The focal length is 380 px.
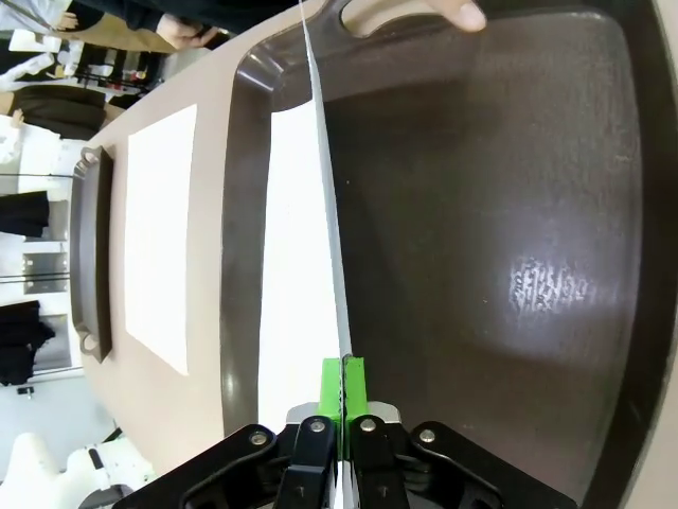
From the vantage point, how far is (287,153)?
26.6cm

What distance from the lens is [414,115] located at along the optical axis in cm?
19.9

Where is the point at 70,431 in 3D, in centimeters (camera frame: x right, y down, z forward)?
(-321.2, 196.1, 343.4)

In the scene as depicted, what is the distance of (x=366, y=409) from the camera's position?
0.11 m

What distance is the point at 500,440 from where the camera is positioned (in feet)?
0.57

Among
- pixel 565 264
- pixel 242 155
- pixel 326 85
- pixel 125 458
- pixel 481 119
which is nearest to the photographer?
pixel 565 264

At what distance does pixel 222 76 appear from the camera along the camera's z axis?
0.33 meters

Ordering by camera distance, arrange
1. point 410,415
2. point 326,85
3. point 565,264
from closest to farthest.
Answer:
point 565,264 → point 410,415 → point 326,85

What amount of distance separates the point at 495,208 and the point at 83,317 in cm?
89.3

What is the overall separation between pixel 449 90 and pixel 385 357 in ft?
0.51

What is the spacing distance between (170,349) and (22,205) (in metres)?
3.65

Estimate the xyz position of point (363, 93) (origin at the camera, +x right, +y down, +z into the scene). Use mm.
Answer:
(14, -106, 221)

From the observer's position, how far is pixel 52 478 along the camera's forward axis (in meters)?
0.60

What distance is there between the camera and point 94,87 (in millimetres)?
2280

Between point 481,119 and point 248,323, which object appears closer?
point 481,119

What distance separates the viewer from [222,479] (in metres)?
0.08

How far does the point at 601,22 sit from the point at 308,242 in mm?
221

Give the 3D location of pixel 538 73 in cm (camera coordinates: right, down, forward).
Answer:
(9.6, -9.3, 15.2)

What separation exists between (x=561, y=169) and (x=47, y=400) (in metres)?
5.05

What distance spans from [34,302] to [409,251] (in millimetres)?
4553

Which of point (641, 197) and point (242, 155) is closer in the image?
point (641, 197)

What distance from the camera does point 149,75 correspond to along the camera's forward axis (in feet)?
8.23
